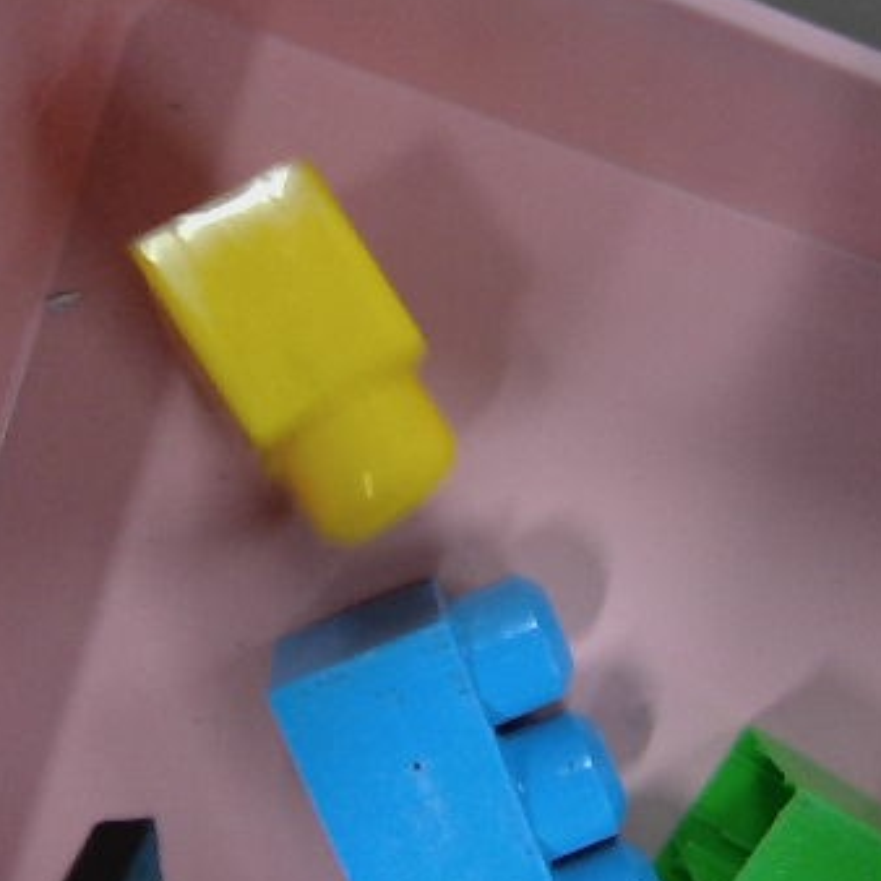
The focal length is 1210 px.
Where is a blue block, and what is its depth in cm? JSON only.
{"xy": [470, 811], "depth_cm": 23.7}
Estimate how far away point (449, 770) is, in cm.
23.5
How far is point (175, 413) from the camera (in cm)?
25.4
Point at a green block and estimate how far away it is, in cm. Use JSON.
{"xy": [778, 866], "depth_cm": 24.5}
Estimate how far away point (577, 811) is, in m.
0.24
